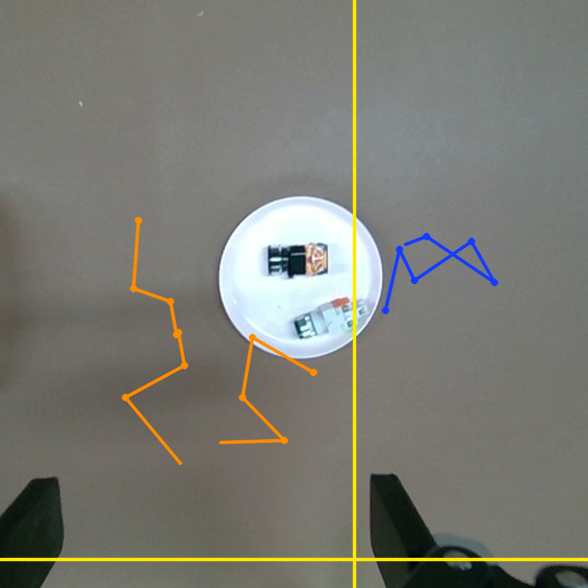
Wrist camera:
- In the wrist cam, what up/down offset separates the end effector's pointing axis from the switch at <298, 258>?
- up 5.1 centimeters
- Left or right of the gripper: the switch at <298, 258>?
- right
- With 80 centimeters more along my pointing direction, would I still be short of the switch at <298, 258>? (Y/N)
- N
